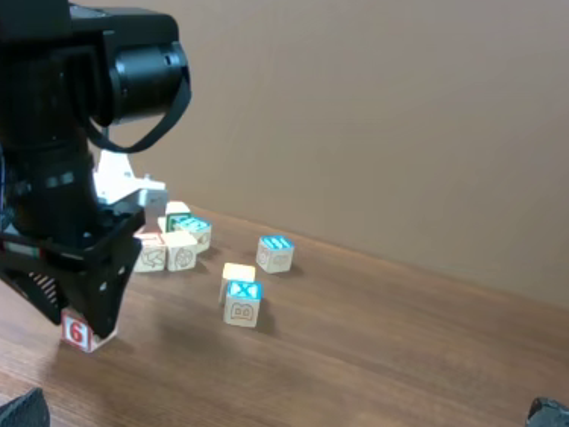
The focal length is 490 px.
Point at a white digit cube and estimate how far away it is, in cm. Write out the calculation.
Pixel: (81, 338)
Opposite edges: (63, 324), (104, 343)
Size in the image = √((104 - 63)² + (343 - 324)²) = 45 px
Physical size ≈ 3.4 cm
Distance = focal length × physical size / size in the image = 490 × 3.4 / 45 = 37.0 cm
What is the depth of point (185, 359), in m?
0.391
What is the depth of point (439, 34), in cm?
53.2
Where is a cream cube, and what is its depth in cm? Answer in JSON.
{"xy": [238, 272], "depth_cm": 47.1}
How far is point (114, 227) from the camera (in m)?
0.318
